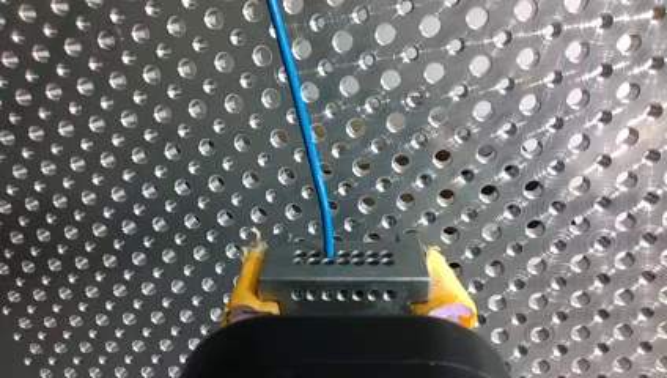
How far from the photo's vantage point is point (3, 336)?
1.064ft

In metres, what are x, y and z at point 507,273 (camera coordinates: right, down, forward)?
(0.088, 0.036, 0.244)

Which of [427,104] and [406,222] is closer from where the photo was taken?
[427,104]

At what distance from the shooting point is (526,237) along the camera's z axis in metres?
0.235

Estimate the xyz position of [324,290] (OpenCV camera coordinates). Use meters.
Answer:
(-0.003, 0.021, 0.113)

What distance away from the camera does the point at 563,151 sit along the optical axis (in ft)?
0.719

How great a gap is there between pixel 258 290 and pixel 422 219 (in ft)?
0.467

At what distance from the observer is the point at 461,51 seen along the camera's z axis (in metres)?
0.213

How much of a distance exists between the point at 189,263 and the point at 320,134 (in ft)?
0.365

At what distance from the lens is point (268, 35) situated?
0.226 meters

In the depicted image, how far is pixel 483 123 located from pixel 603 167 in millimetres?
58

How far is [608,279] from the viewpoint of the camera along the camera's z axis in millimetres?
235

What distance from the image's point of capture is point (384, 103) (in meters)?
0.226

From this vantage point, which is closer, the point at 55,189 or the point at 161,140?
the point at 161,140

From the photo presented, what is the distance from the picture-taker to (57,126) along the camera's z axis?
26.3cm

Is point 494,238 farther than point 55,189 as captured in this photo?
No
